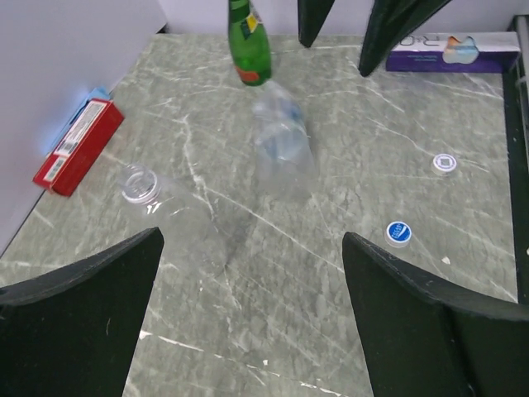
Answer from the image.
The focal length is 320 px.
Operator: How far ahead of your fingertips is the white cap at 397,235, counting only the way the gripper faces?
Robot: Approx. 14.0 centimeters
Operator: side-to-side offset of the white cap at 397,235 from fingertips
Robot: 16.9 centimeters right
